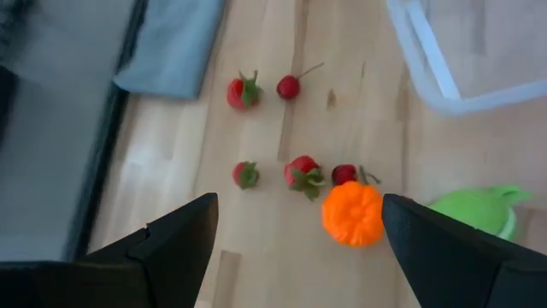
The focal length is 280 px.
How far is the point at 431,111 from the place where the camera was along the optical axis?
242 millimetres

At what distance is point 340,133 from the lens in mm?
266

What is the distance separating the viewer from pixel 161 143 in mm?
339

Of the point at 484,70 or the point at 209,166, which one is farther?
the point at 209,166

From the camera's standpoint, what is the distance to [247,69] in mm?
320

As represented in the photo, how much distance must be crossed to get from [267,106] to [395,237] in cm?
22.5

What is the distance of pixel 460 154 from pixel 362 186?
88 millimetres

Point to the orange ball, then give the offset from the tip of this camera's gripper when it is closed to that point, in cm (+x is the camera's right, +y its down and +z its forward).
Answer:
(352,212), offset (4.9, 2.4, 10.2)

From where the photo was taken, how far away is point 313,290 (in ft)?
0.798

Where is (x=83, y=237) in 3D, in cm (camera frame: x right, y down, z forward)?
(-24.1, 10.1, 34.3)

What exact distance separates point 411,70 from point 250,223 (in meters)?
0.212

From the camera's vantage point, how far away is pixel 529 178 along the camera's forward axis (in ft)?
0.680

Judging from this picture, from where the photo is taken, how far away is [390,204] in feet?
0.329

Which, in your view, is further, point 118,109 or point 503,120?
point 118,109

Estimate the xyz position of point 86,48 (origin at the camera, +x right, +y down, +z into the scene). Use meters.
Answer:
(-0.263, -0.151, 0.381)

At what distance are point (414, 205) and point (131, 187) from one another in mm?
336

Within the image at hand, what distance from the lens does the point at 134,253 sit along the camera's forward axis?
61 millimetres
